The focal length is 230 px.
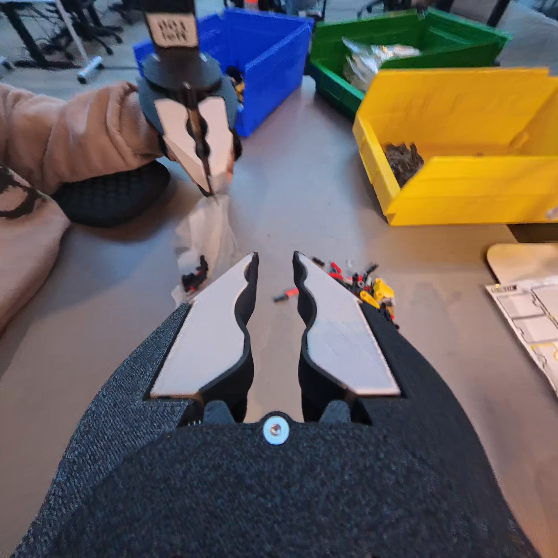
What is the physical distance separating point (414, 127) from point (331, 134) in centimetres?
13.5

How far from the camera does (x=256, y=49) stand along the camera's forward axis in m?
0.530

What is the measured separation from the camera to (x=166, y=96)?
0.225m

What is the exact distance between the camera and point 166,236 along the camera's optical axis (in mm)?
301

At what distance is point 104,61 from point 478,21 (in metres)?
4.295

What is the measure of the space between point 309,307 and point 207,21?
2.226 feet

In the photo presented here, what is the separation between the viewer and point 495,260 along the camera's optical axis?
0.275m

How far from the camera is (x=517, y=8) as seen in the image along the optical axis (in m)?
3.543

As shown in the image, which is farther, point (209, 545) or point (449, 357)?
point (449, 357)

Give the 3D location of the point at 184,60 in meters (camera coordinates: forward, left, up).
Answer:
(0.231, 0.093, 0.216)

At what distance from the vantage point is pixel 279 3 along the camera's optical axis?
6.025ft

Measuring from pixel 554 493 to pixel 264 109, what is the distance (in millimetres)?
581

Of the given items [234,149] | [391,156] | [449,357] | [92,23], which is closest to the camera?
[449,357]

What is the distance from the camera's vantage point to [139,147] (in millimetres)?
300

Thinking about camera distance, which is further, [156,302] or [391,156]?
[391,156]

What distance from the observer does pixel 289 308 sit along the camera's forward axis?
249 mm

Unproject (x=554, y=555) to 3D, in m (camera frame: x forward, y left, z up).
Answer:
(0.154, -0.181, -0.182)

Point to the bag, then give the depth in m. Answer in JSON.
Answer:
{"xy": [208, 238], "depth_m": 0.193}
